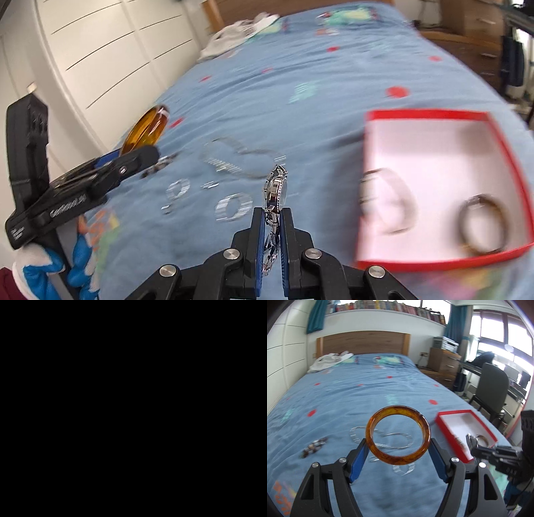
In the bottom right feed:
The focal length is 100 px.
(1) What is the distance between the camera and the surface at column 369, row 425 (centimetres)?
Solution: 11.2 cm
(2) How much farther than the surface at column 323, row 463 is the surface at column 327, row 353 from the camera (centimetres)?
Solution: 95.6 cm
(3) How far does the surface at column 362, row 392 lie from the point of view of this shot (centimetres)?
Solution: 46.8 cm
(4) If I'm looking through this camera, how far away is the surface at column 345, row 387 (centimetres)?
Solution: 49.3 cm
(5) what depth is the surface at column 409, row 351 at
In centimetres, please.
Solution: 159.3 cm
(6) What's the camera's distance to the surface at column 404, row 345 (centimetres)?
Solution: 144.5 cm
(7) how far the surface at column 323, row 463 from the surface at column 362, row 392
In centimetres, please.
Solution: 36.5 cm
